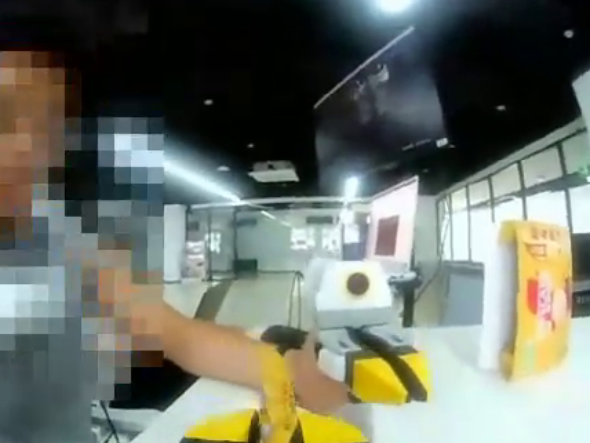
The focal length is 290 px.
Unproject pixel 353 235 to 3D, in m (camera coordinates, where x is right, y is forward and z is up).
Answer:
(1.025, 5.019, -0.226)

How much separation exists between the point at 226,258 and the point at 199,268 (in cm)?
48.4

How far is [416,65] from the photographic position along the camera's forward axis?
1.970 ft

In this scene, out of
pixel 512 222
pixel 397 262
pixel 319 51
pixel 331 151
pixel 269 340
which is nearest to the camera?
pixel 512 222

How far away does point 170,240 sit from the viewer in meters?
4.391

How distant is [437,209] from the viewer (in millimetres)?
4671

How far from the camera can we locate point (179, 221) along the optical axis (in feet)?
14.778

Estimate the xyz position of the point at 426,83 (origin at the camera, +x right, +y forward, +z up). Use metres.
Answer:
(0.309, 0.583, 0.339)

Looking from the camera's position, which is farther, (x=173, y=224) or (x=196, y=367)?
(x=173, y=224)

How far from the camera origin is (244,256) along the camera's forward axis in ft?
15.366

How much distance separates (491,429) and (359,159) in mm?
770

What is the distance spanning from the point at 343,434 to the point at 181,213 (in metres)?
4.857

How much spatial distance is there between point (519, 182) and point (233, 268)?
15.148 ft

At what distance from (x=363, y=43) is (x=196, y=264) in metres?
3.948

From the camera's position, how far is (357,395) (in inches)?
6.86

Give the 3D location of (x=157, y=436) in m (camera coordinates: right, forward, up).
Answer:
(-0.141, 0.212, -0.216)

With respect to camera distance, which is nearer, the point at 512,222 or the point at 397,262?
the point at 512,222

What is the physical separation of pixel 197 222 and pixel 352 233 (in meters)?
2.644

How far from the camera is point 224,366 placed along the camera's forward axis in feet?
1.191

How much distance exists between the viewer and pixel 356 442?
6.7 centimetres

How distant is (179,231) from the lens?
4467mm

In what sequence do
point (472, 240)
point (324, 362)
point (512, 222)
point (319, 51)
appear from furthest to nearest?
point (472, 240) → point (319, 51) → point (512, 222) → point (324, 362)

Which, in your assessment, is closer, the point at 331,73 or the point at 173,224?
the point at 331,73
